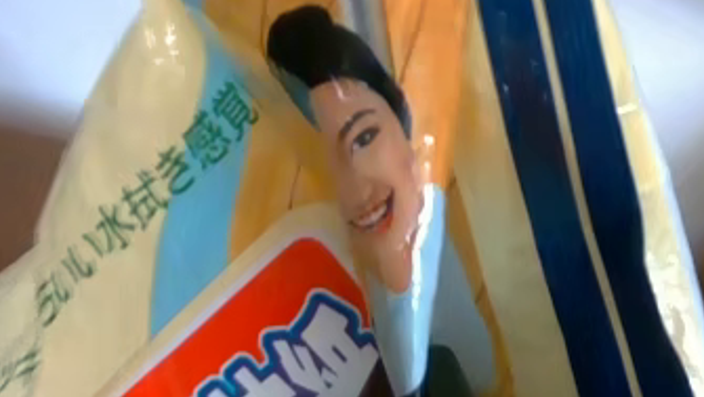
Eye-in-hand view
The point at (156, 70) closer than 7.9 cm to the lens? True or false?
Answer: false
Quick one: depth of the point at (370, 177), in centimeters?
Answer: 8.5 cm
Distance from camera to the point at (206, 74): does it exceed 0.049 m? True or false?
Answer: true
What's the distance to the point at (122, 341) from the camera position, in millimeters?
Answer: 125 mm
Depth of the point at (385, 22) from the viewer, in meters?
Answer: 0.086 m
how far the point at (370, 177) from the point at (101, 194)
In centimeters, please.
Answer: 5.9 cm
